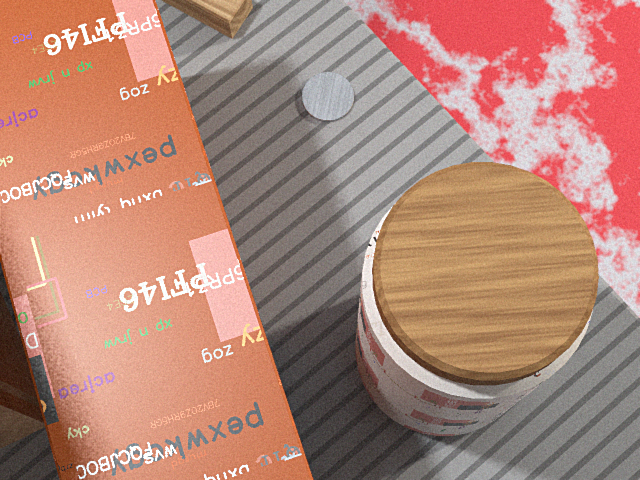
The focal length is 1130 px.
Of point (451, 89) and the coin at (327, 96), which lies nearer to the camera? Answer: coin at (327, 96)
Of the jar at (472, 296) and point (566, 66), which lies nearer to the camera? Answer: jar at (472, 296)
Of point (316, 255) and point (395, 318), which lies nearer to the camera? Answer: point (395, 318)
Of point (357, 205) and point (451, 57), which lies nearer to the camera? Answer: point (357, 205)
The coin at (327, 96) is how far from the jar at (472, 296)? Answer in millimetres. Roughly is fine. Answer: 193
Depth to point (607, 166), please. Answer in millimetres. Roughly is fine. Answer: 1132
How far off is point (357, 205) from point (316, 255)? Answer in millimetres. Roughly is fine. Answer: 28
